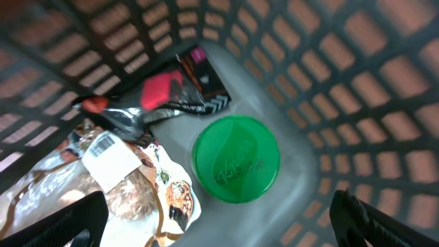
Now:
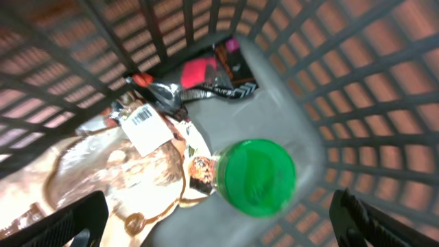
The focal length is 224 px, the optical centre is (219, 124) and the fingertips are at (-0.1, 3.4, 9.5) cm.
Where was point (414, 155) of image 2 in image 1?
[414, 162]
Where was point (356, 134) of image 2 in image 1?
[347, 140]
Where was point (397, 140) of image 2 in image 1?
[393, 147]
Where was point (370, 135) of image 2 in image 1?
[363, 141]
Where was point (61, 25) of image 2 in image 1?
out of view
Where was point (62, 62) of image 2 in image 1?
out of view
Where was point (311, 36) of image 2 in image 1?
[283, 36]
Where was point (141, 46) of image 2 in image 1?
[90, 69]
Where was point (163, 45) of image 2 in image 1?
[119, 63]
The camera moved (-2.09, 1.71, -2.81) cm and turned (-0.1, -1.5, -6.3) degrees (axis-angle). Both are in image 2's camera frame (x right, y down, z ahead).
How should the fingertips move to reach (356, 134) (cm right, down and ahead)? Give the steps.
Match in image 1: (347, 140)
Lens distortion: small
With the camera's turn undone = (347, 140) rotated by (0.1, 1.5, 6.3) degrees = (352, 154)
Disparity in y = 154 − 134 = 20 px
Pixels from centre = 154 − 124 = 30 px
Depth = (focal length × move down − pixels from centre × move ahead) ÷ disparity = (224 × 1.71 − 30 × (-2.81)) ÷ 20 = (383.04 − (-84.3)) ÷ 20 = 467.34 ÷ 20 = 23.4 cm
Right of the camera ≈ 14.5 cm
Down from the camera ≈ 1.1 cm
From the fingertips = (right, down, depth) − fingertips = (14.5, 1.1, 23.4) − (-0.1, 3.4, 9.5) = (14.6, -2.3, 13.9) cm
Between the fingers? no
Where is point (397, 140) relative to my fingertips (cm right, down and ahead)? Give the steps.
Match in image 1: (393, 147)
Lens distortion: small
With the camera's turn undone = (393, 147) rotated by (0.1, 1.5, 6.3) degrees = (399, 167)
Disparity in y = 167 − 140 = 27 px
Pixels from centre = 167 − 124 = 43 px
Depth = (focal length × move down − pixels from centre × move ahead) ÷ disparity = (224 × 1.71 − 43 × (-2.81)) ÷ 27 = (383.04 − (-120.83)) ÷ 27 = 503.87 ÷ 27 = 18.7 cm
Right of the camera ≈ 15.1 cm
Down from the camera ≈ 1.4 cm
From the fingertips = (right, down, depth) − fingertips = (15.1, 1.4, 18.7) − (-0.1, 3.4, 9.5) = (15.2, -2.0, 9.2) cm
Between the fingers? no
